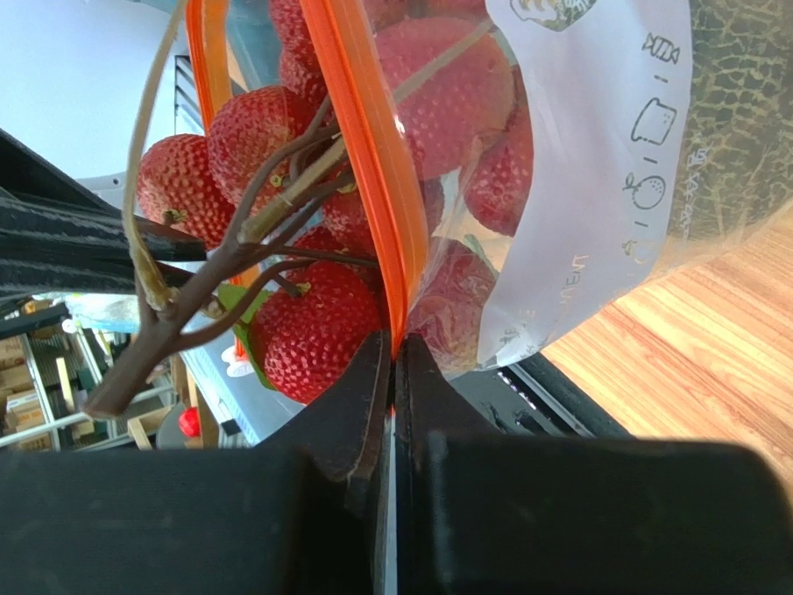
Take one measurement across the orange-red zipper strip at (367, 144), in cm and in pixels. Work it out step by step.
Real size ≈ 1.0 cm
Edge pixels: (348, 150), (402, 135)
Size in pixels = √((402 - 348)² + (150 - 135)²) = 56 px
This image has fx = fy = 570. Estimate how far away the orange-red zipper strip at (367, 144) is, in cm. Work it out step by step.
Depth = focal length × real size / size in pixels = 570 × 1.0 / 56 = 10.2 cm
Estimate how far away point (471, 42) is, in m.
0.115
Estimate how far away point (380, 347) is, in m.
0.127
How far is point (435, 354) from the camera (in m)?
0.139
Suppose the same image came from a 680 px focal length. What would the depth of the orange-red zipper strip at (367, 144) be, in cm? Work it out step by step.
Depth = focal length × real size / size in pixels = 680 × 1.0 / 56 = 12.1 cm
